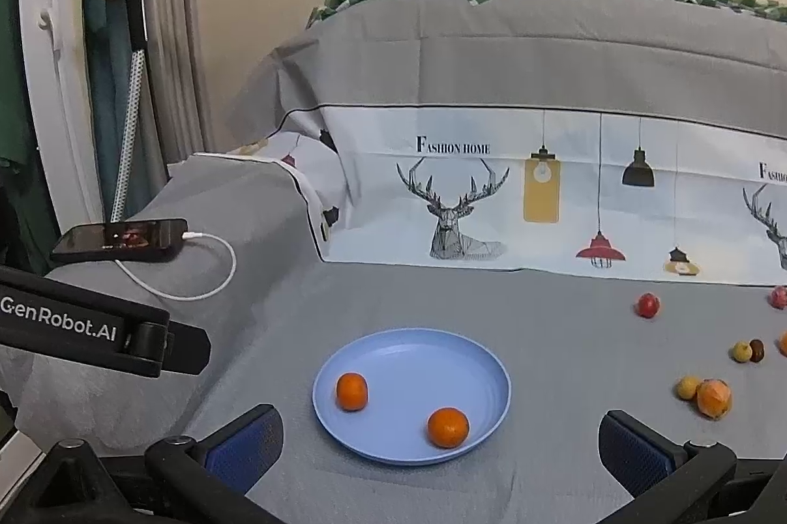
**Compute the norm of the vector from the grey cloth at (274, 352) to the orange at (447, 425).**
0.253 meters

**Looking at the picture, what's the actual width of the orange at (447, 425)?**
0.038 meters

**Does the plate measure wider than 0.41 meters across? Write 1 for yes and 0 for no.**
0

**Of the grey cloth at (274, 352) and the orange at (447, 425), which one is farther from the camera?**
the grey cloth

**At what distance from the camera does the plate appear?**
0.523 meters

